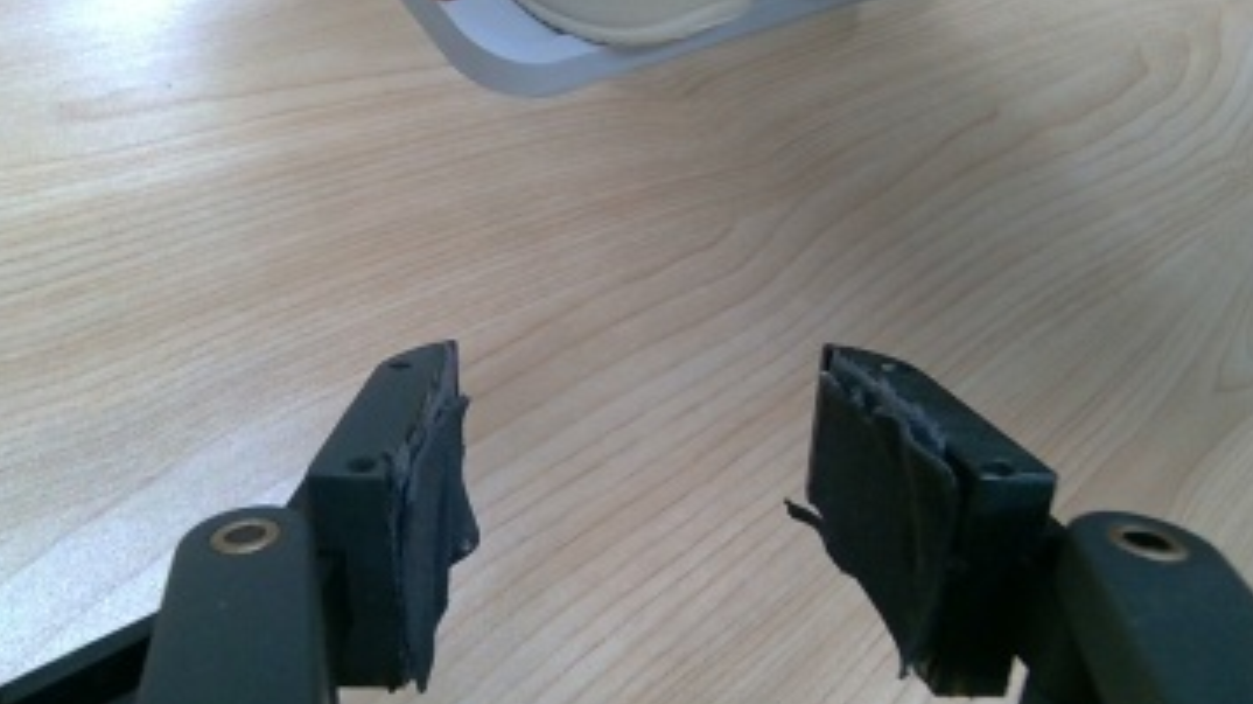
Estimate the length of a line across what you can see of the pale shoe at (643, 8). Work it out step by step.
Real size ≈ 6.6 cm
Edge pixels: (526, 8), (747, 8)
Apparent size = 747 - 526 = 221 px
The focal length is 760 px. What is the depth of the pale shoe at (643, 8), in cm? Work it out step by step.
Depth = focal length · real size / apparent size = 760 · 6.6 / 221 = 22.7 cm
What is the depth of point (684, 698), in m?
0.16
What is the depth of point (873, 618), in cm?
18.0
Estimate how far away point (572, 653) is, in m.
0.15
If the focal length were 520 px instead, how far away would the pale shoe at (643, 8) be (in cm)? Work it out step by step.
Depth = focal length · real size / apparent size = 520 · 6.6 / 221 = 15.5 cm
